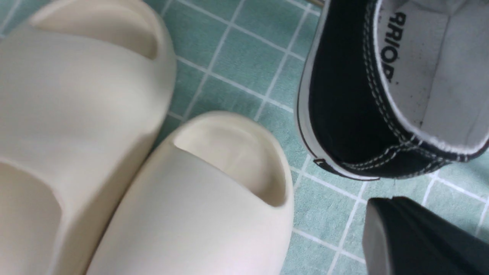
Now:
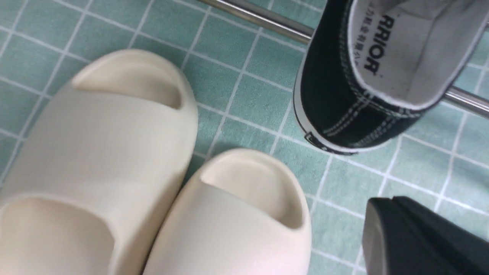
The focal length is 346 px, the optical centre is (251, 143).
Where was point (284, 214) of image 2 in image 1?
[265, 189]
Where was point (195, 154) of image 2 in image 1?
[169, 115]
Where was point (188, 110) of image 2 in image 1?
[166, 64]
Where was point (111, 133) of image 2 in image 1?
[66, 82]
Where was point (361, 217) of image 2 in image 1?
[349, 196]
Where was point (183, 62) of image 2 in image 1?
[164, 8]
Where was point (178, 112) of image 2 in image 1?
[153, 64]
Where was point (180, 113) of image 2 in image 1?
[156, 66]
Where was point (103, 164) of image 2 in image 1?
[54, 118]
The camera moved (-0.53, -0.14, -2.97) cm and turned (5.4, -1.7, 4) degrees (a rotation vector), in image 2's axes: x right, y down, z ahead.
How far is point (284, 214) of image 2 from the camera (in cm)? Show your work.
Match in image 1: (265, 189)
Lens distortion: small
With the camera's turn undone = (265, 189) rotated by (-5.4, 1.7, -4) degrees = (280, 221)
Shift in y = 221 − 214 = 7 px, too small to triangulate
Depth ≈ 26.2 cm
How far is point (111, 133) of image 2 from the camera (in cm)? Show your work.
Match in image 1: (66, 82)
Lens distortion: small
With the camera's turn undone = (66, 82) rotated by (-5.4, 1.7, -4) degrees = (78, 128)
Shift in x = 78 − 111 = -33 px
Pixels from centre = 78 − 251 = -173 px
Depth = (focal length × move right − pixels from centre × move ahead) ÷ shift = (346 × (-0.53) − (-173) × (-2.97)) ÷ (-33) = (-183.38 − 513.81) ÷ (-33) = -697.19 ÷ (-33) = 21.1 cm
